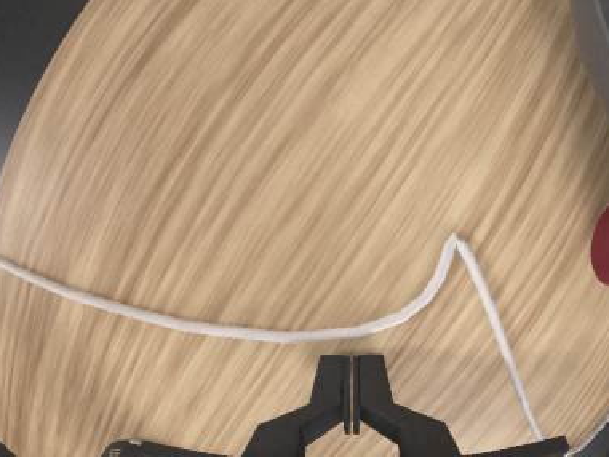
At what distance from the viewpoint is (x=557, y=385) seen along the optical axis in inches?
5.35

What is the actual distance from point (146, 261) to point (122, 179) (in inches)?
1.32

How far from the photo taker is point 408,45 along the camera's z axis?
11.9 centimetres

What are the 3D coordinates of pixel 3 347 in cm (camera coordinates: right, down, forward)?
(-17.2, 6.5, 14.1)

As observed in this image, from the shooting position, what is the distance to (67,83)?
0.406 feet

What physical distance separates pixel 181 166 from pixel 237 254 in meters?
0.039

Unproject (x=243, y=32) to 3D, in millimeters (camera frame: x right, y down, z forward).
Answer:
(-25, -74, 120)

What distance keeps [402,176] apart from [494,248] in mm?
49

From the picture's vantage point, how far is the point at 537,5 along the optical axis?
0.371 feet

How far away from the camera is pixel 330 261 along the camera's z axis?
13.0cm

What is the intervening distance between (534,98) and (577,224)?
0.199 ft

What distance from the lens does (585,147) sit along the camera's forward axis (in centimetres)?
12.1

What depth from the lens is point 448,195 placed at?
0.413ft

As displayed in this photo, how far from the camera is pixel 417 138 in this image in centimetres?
12.3

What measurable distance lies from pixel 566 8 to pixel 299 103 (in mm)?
139

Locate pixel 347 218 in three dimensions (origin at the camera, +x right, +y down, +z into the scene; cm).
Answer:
(1.6, -0.4, 12.8)

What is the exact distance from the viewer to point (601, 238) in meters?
0.118
